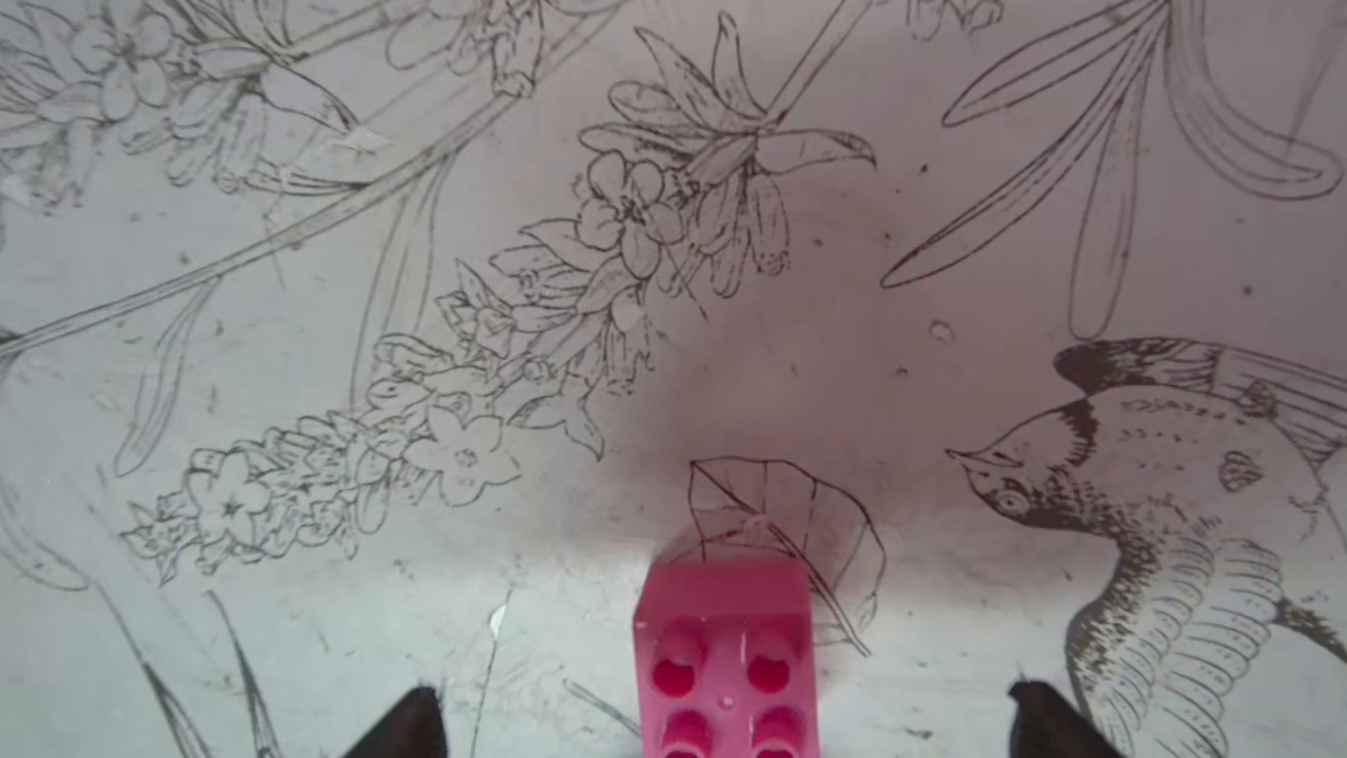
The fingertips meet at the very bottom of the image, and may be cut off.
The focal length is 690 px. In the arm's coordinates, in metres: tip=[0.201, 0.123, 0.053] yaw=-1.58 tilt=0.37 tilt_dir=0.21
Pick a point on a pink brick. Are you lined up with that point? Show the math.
Pink brick: at (725, 665)
Where the gripper would land: (743, 628)
Error right in the image ≈ -0.004 m
Error up in the image ≈ -0.007 m
Image right, in the arm's axes = (cos(yaw), sin(yaw)) = (cos(-1.58), sin(-1.58)) = (-0.009, -1.000)
Image up, in the arm's axes = (-sin(yaw), cos(yaw)) = (1.000, -0.009)
Move = error right × image right + error up × image up = -0.004 × (-0.009, -1.000) + (-0.007) × (1.000, -0.009) = (-0.007, 0.004) m
Target = tip + move = (0.201, 0.123) + (-0.007, 0.004) = (0.194, 0.127) m
Distance to move = √((-0.007)² + 0.004²) = 0.008 m
Lined up (within 0.02 m)? 0.008 < 0.02, so yes
